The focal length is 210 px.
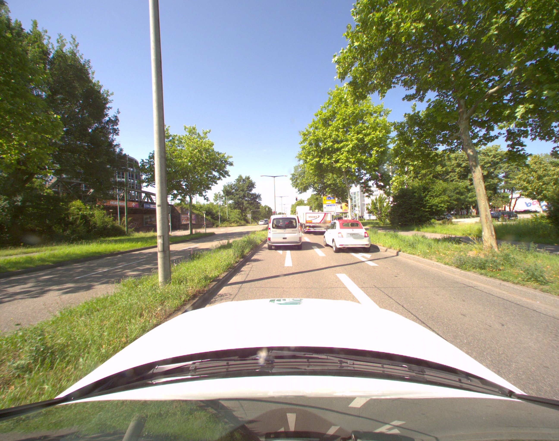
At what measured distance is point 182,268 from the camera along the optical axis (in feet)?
19.1

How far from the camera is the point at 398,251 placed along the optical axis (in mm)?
8565

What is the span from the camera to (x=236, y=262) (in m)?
6.81

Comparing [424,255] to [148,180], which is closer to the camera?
[424,255]

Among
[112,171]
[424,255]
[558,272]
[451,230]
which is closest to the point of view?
[558,272]

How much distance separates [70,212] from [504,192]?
320ft

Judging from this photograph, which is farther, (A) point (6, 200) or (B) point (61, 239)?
(B) point (61, 239)

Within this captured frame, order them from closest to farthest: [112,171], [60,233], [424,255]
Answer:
[424,255]
[112,171]
[60,233]

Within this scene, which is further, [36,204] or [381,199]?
[381,199]

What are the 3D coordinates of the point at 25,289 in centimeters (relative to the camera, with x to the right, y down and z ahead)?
(-673, 182, 545)

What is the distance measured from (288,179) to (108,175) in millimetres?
23451

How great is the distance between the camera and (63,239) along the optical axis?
2022 cm

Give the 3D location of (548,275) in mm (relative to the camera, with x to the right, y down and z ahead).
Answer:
(5764, 1210, 4543)

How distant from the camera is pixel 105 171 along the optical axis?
18.3m

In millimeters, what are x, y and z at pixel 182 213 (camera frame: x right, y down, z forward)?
(-26740, -1588, 55552)

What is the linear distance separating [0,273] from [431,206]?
28.6 metres

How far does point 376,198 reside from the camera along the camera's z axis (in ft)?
105

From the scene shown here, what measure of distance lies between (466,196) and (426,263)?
53.1 metres

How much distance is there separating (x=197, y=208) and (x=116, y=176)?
3947 centimetres

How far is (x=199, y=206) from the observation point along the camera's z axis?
61.6 metres

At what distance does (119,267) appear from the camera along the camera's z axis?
7.87 meters

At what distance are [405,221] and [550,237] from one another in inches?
495

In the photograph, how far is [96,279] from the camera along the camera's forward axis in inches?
247
